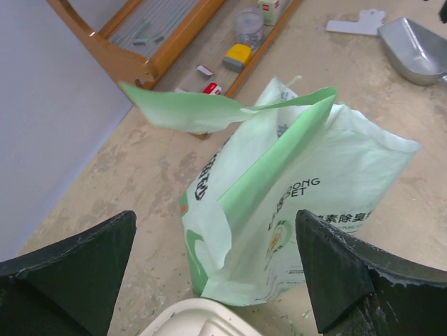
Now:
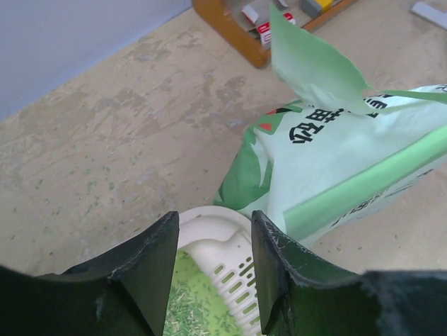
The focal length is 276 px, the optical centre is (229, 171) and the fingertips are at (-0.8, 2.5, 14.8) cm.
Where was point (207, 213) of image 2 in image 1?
[179, 310]
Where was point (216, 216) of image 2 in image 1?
[186, 311]
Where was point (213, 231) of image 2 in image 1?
[185, 329]
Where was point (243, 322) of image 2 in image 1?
out of view
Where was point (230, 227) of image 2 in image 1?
[199, 320]
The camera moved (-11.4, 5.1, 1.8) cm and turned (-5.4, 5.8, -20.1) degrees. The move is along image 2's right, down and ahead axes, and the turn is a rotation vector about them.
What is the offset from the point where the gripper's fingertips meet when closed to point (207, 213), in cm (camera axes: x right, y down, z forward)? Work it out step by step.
In image 1: (179, 310)
Lens distortion: small
Corrected for the turn = (179, 310) rotated by (5.4, -5.8, 20.1) degrees = (112, 253)
Disparity in x = 112 - 207 = -95 px
Pixels from centre = 112 - 229 = -117 px
Depth = (focal length * move right - pixels from centre * move ahead) / disparity = (276 * (-11.4) - (-117) * 1.8) / (-95) = (-3146.4 - (-210.6)) / (-95) = -2935.8 / (-95) = 30.9 cm
Right of the camera = (x - centre x) * depth / focal length = (207 - 229) * 30.9 / 276 = -2.5 cm
Down from the camera = (y - centre y) * depth / focal length = (213 - 171) * 30.9 / 276 = 4.7 cm
From the fingertips = (right, down, depth) - fingertips = (-2.5, 4.7, 30.9) - (-0.8, 2.5, 14.8) = (-1.7, 2.2, 16.1) cm
Would closing now pinch that exact spot? no
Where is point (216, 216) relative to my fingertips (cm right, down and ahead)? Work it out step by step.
In image 1: (186, 311)
Lens distortion: small
Corrected for the turn = (186, 311) rotated by (5.4, -5.8, 20.1) degrees = (119, 256)
Disparity in x = 119 - 216 = -97 px
Pixels from centre = 119 - 229 = -110 px
Depth = (focal length * move right - pixels from centre * move ahead) / disparity = (276 * (-11.4) - (-110) * 1.8) / (-97) = (-3146.4 - (-198)) / (-97) = -2948.4 / (-97) = 30.4 cm
Right of the camera = (x - centre x) * depth / focal length = (216 - 229) * 30.4 / 276 = -1.4 cm
Down from the camera = (y - centre y) * depth / focal length = (216 - 171) * 30.4 / 276 = 5.0 cm
From the fingertips = (right, down, depth) - fingertips = (-1.4, 5.0, 30.4) - (-0.8, 2.5, 14.8) = (-0.6, 2.5, 15.6) cm
Would closing now pinch that exact spot? no
